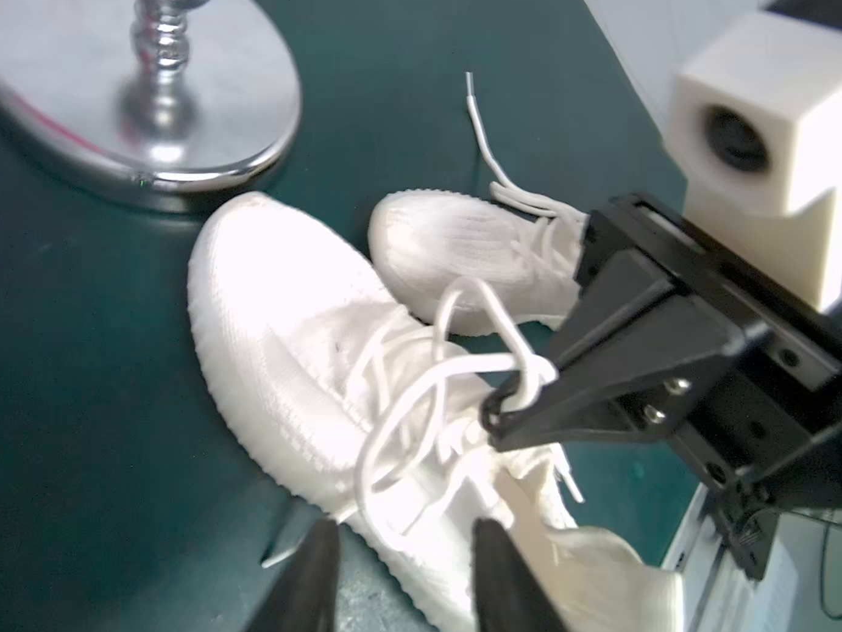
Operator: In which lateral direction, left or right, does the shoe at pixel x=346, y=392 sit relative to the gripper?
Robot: Left.
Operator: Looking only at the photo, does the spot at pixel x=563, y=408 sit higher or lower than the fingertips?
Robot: Higher.
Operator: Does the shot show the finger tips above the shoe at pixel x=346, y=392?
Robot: No.
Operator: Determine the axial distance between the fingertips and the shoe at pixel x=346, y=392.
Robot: 7.9 cm.
